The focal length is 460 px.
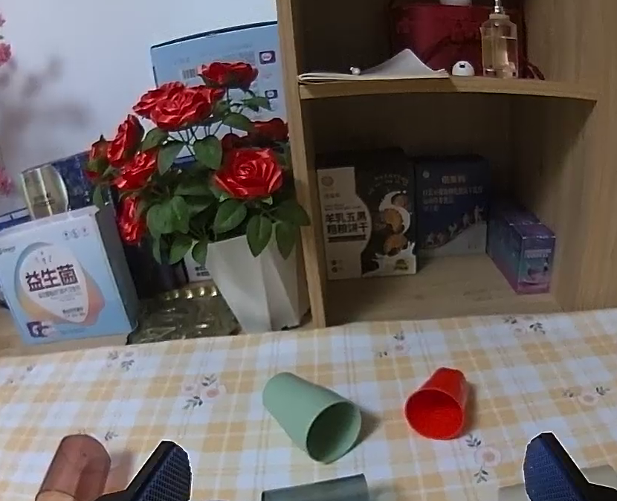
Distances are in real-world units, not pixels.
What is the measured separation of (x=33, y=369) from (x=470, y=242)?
87.6cm

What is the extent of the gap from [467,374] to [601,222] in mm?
320

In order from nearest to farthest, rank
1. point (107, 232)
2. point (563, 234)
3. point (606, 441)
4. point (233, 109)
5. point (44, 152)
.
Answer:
point (606, 441) < point (233, 109) < point (563, 234) < point (107, 232) < point (44, 152)

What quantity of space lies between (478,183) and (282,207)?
1.540ft

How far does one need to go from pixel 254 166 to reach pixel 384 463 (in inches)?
14.51

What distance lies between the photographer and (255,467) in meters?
0.446

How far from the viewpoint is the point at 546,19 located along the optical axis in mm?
631

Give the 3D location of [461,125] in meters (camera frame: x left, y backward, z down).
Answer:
(-0.306, -0.890, -0.267)

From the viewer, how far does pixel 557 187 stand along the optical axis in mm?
691

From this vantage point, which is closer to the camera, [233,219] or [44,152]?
[233,219]

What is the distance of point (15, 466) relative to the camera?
0.467 meters

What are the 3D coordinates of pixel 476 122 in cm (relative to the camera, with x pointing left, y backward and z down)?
(-33.7, -88.4, -27.5)

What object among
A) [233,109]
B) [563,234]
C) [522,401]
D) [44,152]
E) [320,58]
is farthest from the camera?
[44,152]

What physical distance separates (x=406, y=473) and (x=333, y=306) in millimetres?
404

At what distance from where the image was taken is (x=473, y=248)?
0.919 meters

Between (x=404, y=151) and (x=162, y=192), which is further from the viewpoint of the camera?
(x=404, y=151)

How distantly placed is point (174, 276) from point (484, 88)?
693 mm

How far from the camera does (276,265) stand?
2.196ft

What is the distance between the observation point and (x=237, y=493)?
16.37 inches

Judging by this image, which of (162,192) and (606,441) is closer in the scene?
(606,441)

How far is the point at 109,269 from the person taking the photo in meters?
0.755

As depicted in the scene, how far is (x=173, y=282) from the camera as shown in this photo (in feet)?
3.084

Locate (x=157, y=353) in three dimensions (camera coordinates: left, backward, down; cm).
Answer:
(23.7, -67.9, 15.3)
